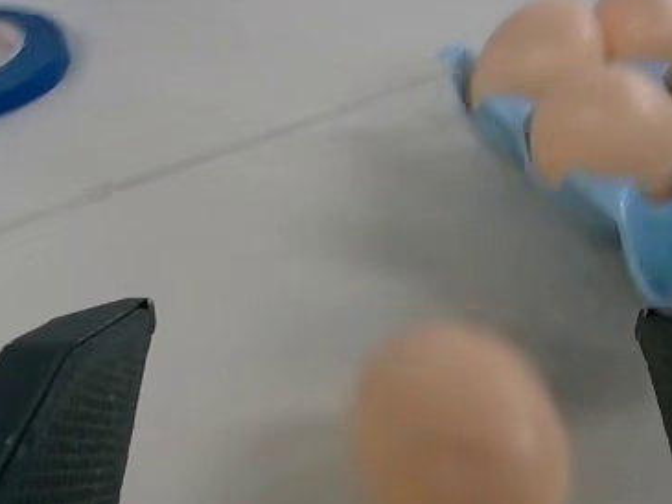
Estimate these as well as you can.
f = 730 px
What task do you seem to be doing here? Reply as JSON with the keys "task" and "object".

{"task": "picking up or placing an egg near a tray", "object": "egg"}

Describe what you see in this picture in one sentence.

A brown egg sits between two dark gripper fingers over a pale surface, with more eggs in a light blue tray at the upper right and a roll of blue tape at the upper left.

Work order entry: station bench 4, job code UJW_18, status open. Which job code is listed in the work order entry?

The job code listed is UJW_18.

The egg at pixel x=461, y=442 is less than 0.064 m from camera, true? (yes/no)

No.

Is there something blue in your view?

Yes, there is.

